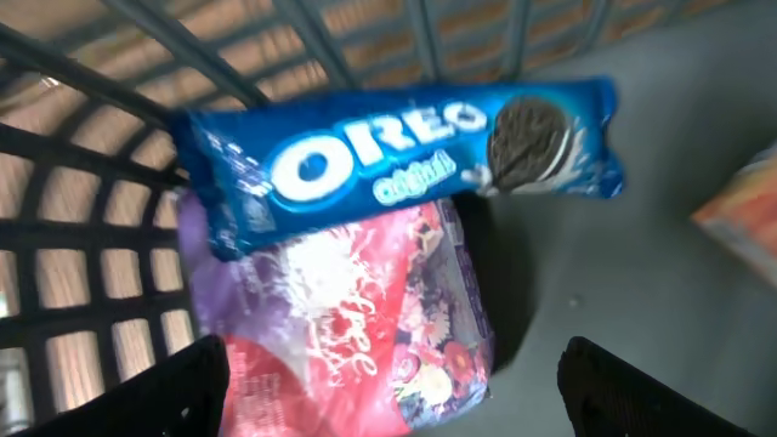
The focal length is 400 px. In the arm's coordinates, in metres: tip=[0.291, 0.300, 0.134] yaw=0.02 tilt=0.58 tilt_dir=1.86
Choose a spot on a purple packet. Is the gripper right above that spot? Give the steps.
Purple packet: pixel (352, 317)
Spot straight below the gripper: (415, 319)
Offset right in the picture ≈ -0.025 m
Offset up in the picture ≈ 0.000 m
Picture right, in the arm's axes = (cos(yaw), sin(yaw)) = (cos(0.02), sin(0.02)) = (1.000, 0.020)
Picture up, in the arm's axes = (-sin(yaw), cos(yaw)) = (-0.020, 1.000)
Move = offset right · picture right + offset up · picture up = -0.025 · (1.000, 0.020) + 0.000 · (-0.020, 1.000) = (-0.025, -0.001) m
Target = tip + move = (0.291, 0.300) + (-0.025, -0.001) = (0.266, 0.299) m
Distance to move = √((-0.025)² + (-0.001)²) = 0.025 m
Lined up (within 0.02 m)? 0.025 ≥ 0.02, so no
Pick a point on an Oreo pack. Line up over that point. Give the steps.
Oreo pack: pixel (401, 153)
Spot straight below the gripper: (415, 319)
Offset right in the picture ≈ -0.004 m
Offset up in the picture ≈ 0.063 m
Picture right, in the arm's axes = (cos(yaw), sin(yaw)) = (cos(0.02), sin(0.02)) = (1.000, 0.020)
Picture up, in the arm's axes = (-sin(yaw), cos(yaw)) = (-0.020, 1.000)
Move = offset right · picture right + offset up · picture up = -0.004 · (1.000, 0.020) + 0.063 · (-0.020, 1.000) = (-0.005, 0.063) m
Target = tip + move = (0.291, 0.300) + (-0.005, 0.063) = (0.286, 0.363) m
Distance to move = √((-0.005)² + 0.063²) = 0.063 m
Lined up to begin with (within 0.02 m)? 0.063 ≥ 0.02, so no
